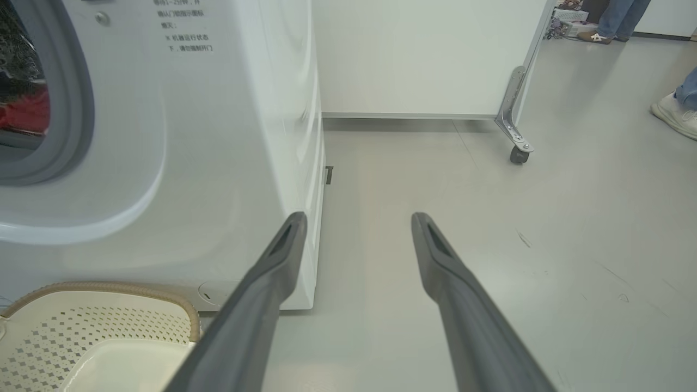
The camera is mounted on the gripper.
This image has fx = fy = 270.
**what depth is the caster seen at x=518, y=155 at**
Approx. 29.8 in

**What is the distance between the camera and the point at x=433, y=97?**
Approx. 32.0 in

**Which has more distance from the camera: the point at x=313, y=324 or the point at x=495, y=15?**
The point at x=495, y=15

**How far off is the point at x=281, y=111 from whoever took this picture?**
Approx. 10.2 in

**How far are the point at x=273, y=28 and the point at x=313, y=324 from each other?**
Approx. 16.3 in

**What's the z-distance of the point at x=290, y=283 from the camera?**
Approx. 3.3 in

